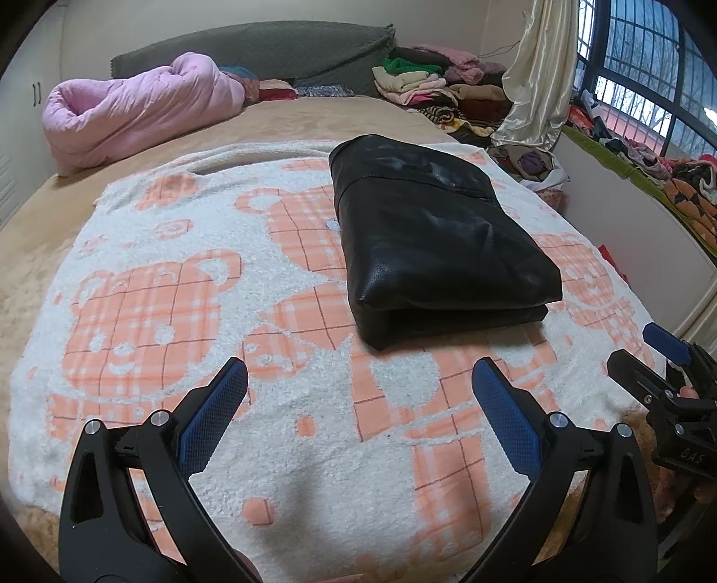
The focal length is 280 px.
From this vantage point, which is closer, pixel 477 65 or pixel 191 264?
pixel 191 264

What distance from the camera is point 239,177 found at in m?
0.450

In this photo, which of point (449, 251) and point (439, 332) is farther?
point (439, 332)

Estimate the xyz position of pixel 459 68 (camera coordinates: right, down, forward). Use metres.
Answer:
(0.638, -1.367, 1.253)

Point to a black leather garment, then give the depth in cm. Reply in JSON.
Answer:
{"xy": [430, 242], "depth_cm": 21.7}

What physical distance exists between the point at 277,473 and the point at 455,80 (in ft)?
6.419

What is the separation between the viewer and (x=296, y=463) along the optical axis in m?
0.156

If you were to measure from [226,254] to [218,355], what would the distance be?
0.456 ft

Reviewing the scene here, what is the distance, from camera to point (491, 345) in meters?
0.245

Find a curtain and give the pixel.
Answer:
(538, 76)

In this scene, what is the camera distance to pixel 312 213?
0.383 metres

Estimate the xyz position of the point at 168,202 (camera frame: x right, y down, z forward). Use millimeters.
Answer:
(-323, -142, 376)

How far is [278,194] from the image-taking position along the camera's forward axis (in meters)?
0.417

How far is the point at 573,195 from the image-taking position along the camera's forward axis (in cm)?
133.3

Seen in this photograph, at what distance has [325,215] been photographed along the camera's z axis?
38.2 centimetres

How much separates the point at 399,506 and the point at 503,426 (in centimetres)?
12.2

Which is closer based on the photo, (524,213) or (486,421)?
(486,421)

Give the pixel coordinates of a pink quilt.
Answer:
(135, 112)

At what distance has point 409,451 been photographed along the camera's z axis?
17.1cm

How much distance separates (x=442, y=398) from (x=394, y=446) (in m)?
0.058
